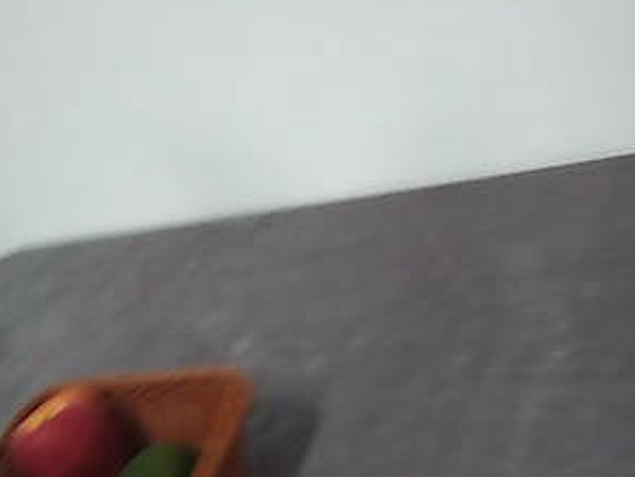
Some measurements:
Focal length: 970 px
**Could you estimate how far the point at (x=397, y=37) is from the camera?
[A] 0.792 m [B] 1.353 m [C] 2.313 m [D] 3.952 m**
A

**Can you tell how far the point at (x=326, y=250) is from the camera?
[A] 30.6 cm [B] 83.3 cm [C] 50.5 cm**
B

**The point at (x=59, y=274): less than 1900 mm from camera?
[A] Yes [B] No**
A

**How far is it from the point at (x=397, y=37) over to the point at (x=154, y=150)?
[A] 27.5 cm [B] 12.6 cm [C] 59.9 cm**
A

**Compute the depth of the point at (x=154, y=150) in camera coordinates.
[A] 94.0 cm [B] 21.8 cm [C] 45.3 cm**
A

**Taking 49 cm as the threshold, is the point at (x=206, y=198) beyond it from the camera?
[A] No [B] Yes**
B

